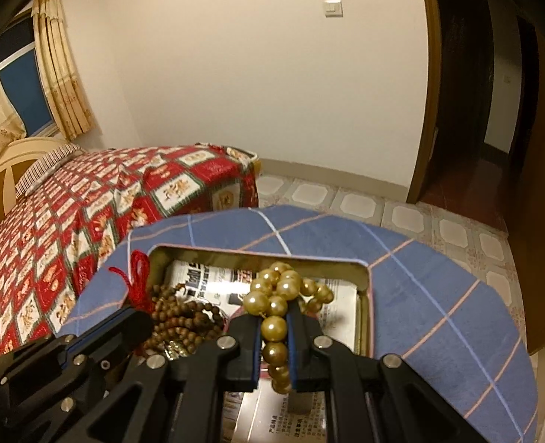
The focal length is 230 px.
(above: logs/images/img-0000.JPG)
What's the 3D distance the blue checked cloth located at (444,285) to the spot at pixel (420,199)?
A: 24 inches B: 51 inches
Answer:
B
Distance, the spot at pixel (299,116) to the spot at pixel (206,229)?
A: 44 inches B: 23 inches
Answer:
A
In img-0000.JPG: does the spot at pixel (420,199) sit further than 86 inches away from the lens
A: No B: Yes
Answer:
A
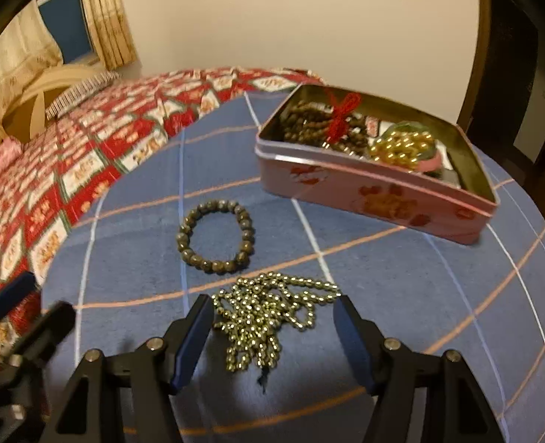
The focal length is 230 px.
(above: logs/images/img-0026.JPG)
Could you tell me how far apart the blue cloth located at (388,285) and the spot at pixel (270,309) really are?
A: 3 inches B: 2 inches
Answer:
A
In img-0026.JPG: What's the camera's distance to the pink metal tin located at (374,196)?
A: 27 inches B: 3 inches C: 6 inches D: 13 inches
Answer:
C
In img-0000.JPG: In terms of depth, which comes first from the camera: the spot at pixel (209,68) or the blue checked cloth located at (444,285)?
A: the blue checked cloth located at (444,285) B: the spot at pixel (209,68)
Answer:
A
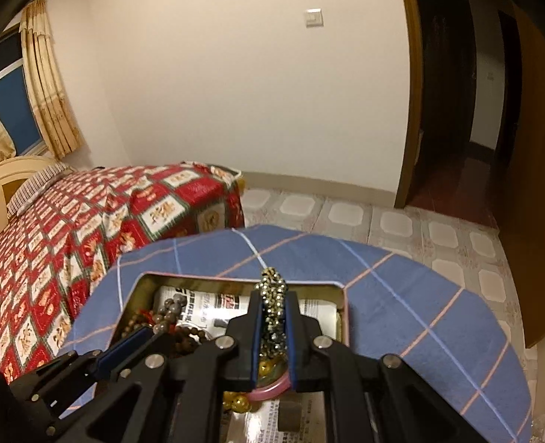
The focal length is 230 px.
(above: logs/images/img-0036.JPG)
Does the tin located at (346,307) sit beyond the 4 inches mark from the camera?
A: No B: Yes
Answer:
B
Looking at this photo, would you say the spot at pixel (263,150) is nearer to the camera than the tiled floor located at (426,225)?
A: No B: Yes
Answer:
A
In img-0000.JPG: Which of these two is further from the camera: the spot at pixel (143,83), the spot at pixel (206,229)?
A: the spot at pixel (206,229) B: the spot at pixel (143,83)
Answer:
B
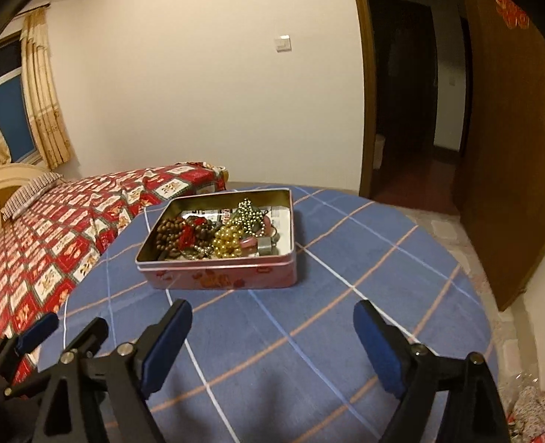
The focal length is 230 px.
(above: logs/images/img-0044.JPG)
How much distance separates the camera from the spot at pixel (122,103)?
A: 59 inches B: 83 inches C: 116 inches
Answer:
A
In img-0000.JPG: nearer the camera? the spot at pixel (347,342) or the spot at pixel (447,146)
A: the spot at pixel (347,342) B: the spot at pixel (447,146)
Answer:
A
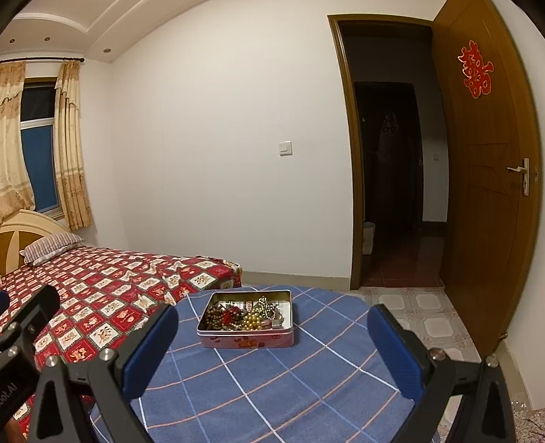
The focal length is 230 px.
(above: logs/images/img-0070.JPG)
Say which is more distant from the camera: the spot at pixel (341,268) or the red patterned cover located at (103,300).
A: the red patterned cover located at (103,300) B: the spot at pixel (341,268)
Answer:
B
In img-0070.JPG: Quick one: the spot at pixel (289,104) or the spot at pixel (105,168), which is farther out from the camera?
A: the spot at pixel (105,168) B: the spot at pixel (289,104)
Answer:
A
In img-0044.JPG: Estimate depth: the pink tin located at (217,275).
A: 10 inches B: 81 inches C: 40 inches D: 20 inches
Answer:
A
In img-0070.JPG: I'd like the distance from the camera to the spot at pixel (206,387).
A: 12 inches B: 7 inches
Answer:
A
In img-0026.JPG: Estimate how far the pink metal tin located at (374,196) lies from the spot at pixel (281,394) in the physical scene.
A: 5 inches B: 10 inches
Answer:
A
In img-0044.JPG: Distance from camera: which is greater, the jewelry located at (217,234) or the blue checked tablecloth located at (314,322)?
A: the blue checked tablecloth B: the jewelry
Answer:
B
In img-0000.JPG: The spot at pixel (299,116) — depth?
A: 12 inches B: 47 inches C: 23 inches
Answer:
B
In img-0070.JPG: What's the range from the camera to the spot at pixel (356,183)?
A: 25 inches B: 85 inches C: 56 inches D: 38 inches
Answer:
C
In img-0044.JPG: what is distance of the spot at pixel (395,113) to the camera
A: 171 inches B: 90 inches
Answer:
B
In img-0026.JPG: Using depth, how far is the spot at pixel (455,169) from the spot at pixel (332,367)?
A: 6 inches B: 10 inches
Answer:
B
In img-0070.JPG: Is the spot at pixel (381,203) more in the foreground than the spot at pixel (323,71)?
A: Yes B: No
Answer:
B
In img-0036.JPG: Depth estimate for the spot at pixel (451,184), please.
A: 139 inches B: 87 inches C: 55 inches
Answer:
C
